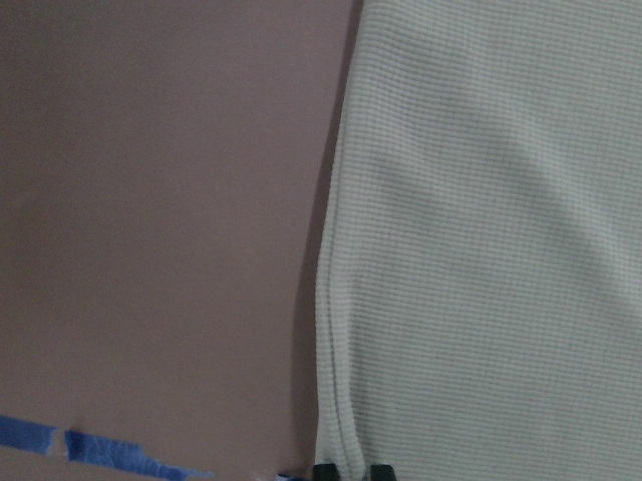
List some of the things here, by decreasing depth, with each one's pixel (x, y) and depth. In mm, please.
1. blue tape: [95, 450]; 155 mm
2. blue tape: [14, 433]; 153 mm

